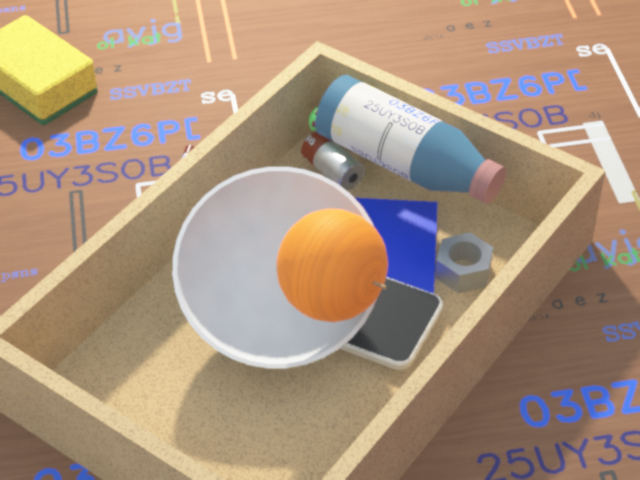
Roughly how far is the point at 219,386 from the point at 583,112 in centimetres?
40.9

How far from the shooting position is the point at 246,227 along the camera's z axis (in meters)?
1.001

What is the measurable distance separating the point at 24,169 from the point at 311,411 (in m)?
0.340

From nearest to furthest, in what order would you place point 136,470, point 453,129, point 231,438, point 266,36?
point 136,470
point 231,438
point 453,129
point 266,36

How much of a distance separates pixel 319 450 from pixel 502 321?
0.155 metres

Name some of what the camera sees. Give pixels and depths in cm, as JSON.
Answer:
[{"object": "bowl", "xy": [244, 270], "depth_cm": 99.9}, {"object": "nut", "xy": [467, 252], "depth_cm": 104.1}]

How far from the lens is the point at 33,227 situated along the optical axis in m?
1.082

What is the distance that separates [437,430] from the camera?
942 mm

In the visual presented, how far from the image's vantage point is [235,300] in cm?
99.1

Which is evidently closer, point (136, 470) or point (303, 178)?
point (136, 470)

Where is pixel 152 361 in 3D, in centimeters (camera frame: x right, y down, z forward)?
(-11.9, 8.6, 98.5)

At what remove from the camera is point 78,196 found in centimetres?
110.5

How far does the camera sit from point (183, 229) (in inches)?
37.74

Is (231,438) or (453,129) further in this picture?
(453,129)

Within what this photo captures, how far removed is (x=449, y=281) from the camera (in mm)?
1024

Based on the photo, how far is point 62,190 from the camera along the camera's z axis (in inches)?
43.69

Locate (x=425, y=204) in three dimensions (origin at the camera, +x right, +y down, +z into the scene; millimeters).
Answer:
(82, -28, 1084)

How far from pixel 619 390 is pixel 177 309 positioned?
32.2cm
